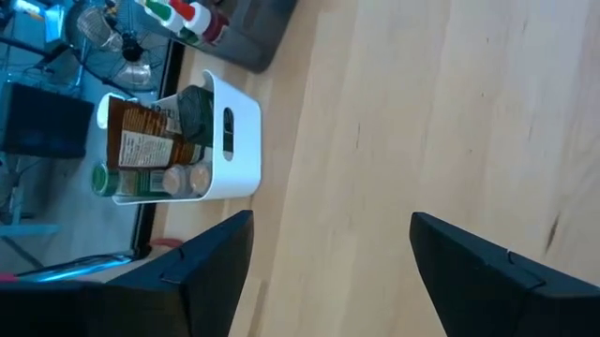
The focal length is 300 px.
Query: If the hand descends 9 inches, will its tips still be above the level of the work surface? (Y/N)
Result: N
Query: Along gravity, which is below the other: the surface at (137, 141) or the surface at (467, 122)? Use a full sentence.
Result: Of the surface at (137, 141) and the surface at (467, 122), the surface at (467, 122) is lower.
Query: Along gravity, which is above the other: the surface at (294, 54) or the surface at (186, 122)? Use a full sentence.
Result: Of the surface at (294, 54) and the surface at (186, 122), the surface at (186, 122) is higher.
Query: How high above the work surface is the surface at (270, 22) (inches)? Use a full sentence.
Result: Measured up from the work surface, the surface at (270, 22) is at 1.2 inches.
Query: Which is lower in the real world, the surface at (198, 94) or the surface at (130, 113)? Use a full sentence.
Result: The one that's lower is the surface at (198, 94).
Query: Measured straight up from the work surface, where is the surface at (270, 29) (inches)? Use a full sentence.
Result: Measured up from the work surface, the surface at (270, 29) is at 1.0 inches.
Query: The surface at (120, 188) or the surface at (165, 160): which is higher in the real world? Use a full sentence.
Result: The one that's higher is the surface at (120, 188).
